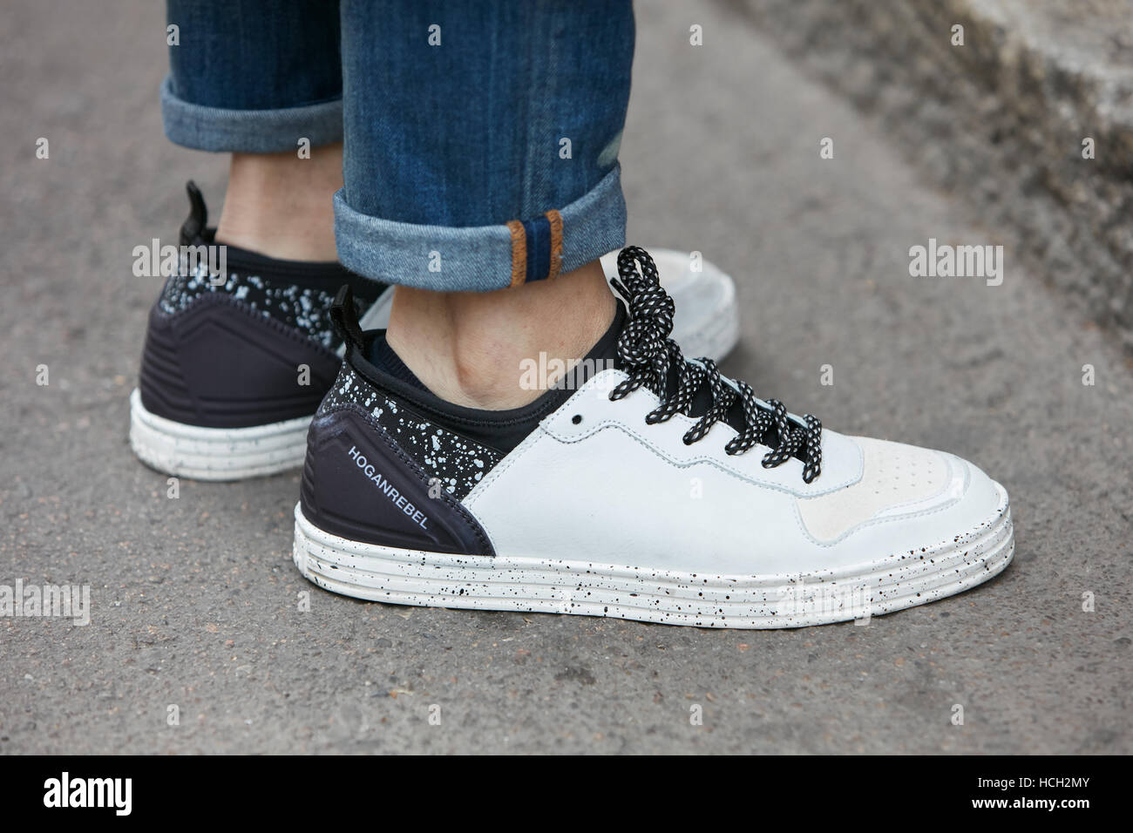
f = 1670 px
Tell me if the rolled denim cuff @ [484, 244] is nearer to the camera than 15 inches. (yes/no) no
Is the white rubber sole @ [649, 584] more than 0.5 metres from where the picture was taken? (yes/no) yes
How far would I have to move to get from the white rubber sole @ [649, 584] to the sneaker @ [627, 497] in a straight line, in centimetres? 4 centimetres
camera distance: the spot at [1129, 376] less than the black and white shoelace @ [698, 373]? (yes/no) no
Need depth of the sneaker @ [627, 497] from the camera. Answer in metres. 0.69 metres
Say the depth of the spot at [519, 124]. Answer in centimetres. 63 centimetres
